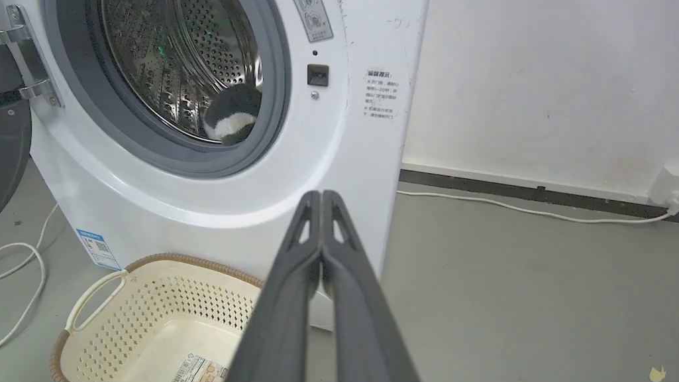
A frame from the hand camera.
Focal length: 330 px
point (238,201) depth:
0.468 metres
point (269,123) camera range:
0.379 metres
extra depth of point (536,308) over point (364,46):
0.382 metres
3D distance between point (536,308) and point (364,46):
0.643 metres
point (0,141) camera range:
0.393 metres
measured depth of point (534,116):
0.807 metres
